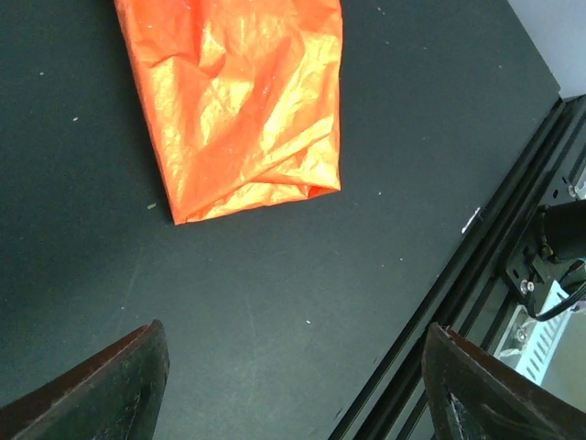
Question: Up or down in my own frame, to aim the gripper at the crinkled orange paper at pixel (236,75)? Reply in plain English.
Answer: To aim directly at the crinkled orange paper at pixel (236,75), the end effector must shift, in its own frame, up.

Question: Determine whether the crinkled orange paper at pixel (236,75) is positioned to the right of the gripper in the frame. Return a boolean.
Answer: False

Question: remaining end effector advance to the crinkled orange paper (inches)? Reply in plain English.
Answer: To be level with the crinkled orange paper, the gripper must still advance 6.2 in.

